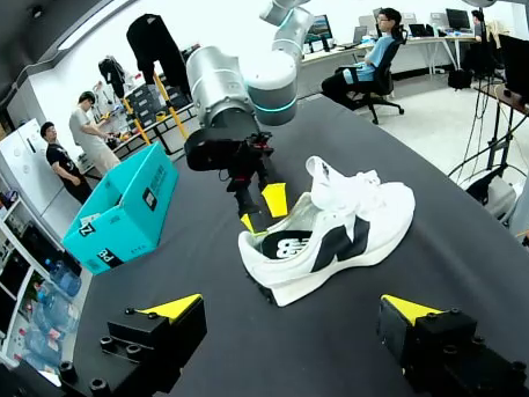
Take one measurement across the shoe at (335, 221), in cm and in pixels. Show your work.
True size ≈ 23.4 cm
Endpoints: (271, 292), (377, 177)
Size in pixels = √((377 - 271)² + (292 - 177)²) = 156 px
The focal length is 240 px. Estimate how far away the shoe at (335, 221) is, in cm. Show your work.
Depth = focal length · true size / size in pixels = 240 · 23.4 / 156 = 36.0 cm
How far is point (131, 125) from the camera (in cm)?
245.0
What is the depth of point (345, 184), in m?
0.324
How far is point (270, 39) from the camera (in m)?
2.617
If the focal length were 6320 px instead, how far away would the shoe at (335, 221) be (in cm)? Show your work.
Depth = focal length · true size / size in pixels = 6320 · 23.4 / 156 = 948.0 cm
